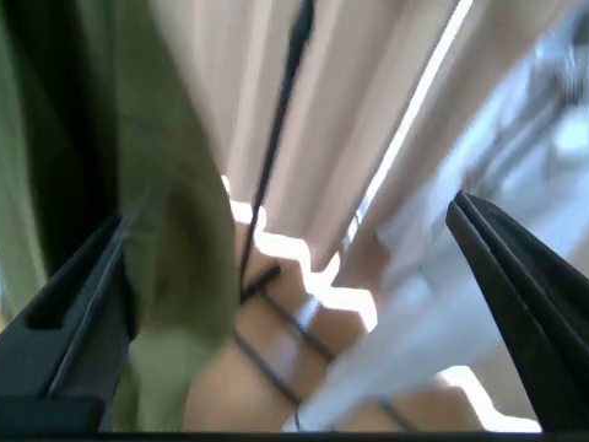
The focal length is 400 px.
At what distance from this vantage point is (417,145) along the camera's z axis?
755 millimetres

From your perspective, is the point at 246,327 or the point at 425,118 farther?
the point at 246,327

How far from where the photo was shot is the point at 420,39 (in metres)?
0.619

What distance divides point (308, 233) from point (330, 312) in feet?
0.711

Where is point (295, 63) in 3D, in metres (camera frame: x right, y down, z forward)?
(0.000, -0.221, 0.559)

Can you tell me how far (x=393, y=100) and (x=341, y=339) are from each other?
0.598 meters

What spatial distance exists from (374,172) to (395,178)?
4.4 cm

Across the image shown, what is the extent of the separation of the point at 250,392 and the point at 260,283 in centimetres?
27.8

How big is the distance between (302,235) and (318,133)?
326mm

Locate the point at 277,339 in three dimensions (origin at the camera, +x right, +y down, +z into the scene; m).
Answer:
(-0.041, 0.291, 0.979)

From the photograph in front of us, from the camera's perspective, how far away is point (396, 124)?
2.403 feet

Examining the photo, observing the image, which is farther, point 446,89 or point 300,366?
point 300,366

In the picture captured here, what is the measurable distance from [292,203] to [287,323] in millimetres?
304

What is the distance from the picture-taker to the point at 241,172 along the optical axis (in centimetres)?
106.9

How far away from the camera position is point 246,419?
0.857m

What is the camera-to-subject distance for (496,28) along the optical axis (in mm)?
560

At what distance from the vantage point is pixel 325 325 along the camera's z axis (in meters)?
1.033

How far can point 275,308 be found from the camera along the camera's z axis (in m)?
1.025

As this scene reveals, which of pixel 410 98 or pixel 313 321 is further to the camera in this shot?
pixel 313 321

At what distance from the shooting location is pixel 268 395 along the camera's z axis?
89.3cm

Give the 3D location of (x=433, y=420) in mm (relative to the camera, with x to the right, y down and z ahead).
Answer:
(341, 490, 985)
